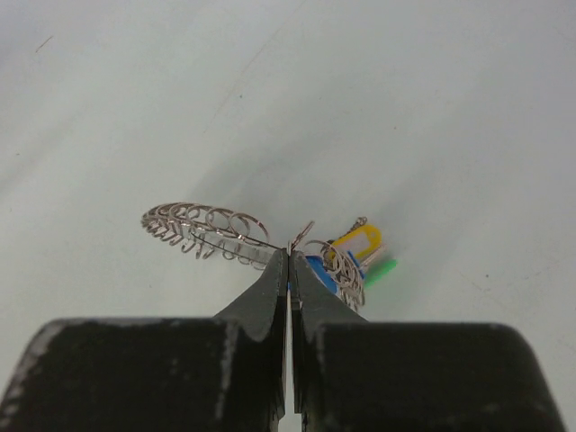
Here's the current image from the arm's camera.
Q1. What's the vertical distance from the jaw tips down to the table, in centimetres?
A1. The tips are 16.3 cm up.

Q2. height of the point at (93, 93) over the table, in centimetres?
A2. Its height is 0.0 cm.

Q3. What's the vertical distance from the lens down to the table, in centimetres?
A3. It's 31.2 cm up.

